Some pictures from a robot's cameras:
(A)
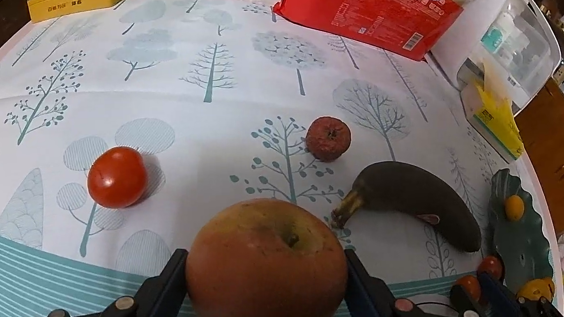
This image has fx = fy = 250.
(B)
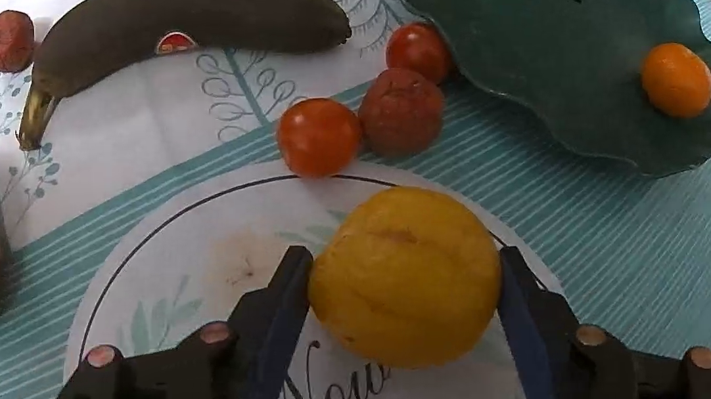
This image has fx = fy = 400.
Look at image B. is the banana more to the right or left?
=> left
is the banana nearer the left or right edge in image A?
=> right
